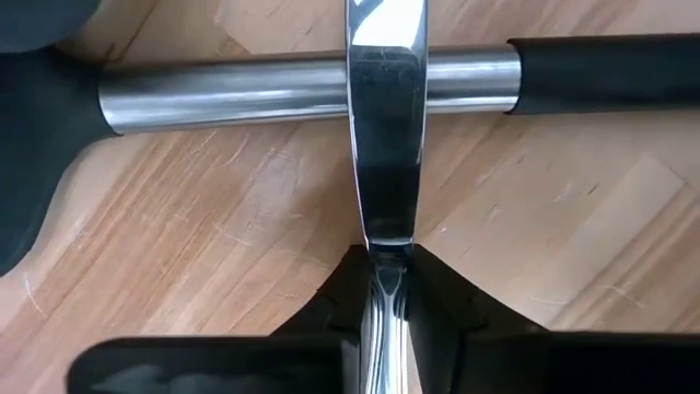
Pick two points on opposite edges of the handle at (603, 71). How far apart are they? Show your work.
True span ≈ 1.9 cm
Edges: (603, 36), (605, 110)
Span in the image = √((605 - 603)² + (110 - 36)²) = 74 px
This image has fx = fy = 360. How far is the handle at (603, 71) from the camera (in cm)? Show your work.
Depth = focal length · true span / span in the image = 360 · 1.9 / 74 = 9.2 cm
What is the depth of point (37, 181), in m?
0.09
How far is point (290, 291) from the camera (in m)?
0.11
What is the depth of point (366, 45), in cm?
7.8
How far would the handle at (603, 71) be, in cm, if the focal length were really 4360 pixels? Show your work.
Depth = focal length · true span / span in the image = 4360 · 1.9 / 74 = 111.9 cm
